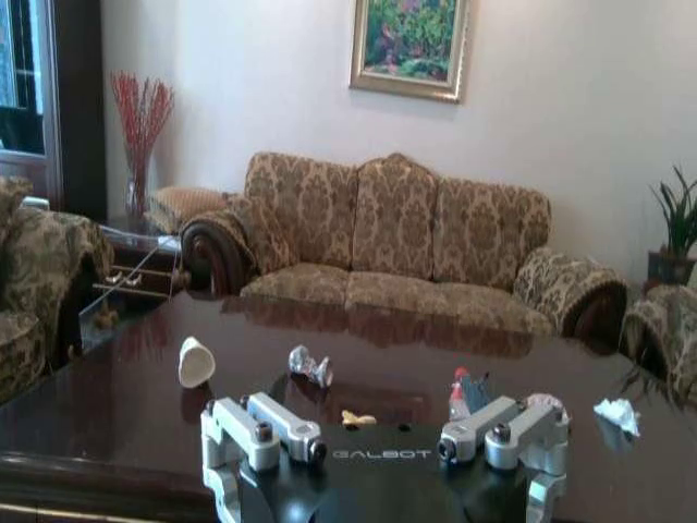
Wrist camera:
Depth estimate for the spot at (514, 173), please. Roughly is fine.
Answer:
Roughly 262 centimeters.
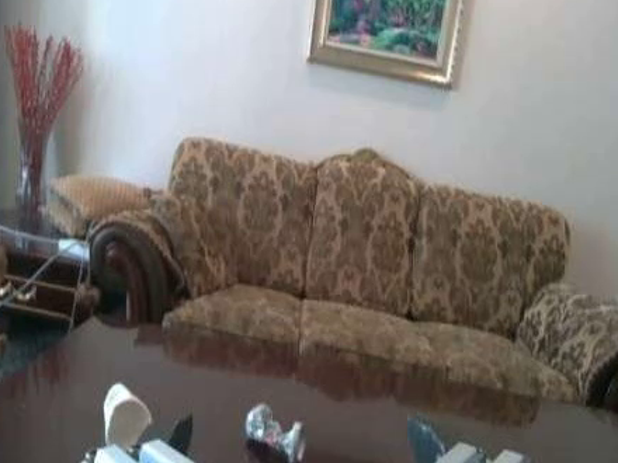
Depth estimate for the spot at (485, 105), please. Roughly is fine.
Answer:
Roughly 265 centimeters.
